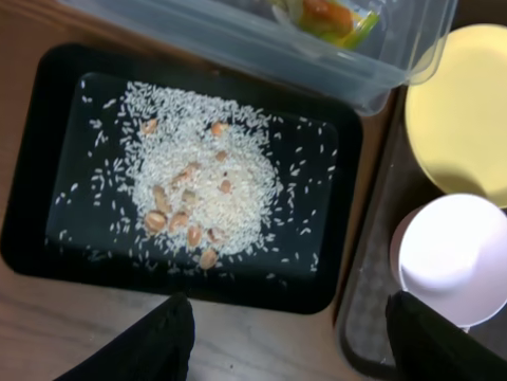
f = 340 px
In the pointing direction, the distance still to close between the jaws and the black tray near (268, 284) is 18 centimetres.
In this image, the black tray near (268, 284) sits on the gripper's left.
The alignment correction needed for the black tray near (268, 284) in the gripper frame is 2 centimetres to the left and 15 centimetres down.
